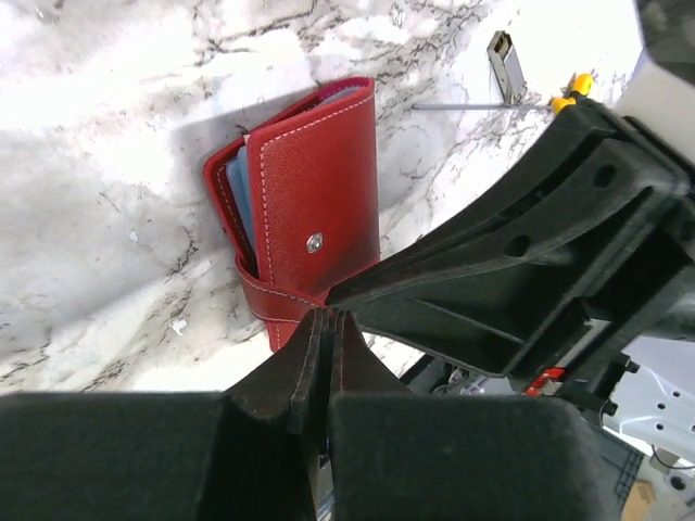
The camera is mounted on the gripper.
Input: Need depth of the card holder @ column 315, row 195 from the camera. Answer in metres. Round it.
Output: 0.16 m
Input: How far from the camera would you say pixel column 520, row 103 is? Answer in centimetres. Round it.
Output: 31 cm
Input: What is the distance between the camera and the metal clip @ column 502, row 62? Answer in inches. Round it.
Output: 10 in
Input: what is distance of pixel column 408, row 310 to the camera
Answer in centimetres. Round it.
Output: 17 cm
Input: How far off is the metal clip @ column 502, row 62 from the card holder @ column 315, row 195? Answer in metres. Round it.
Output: 0.17 m
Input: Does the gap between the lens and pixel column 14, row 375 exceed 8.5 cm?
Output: Yes
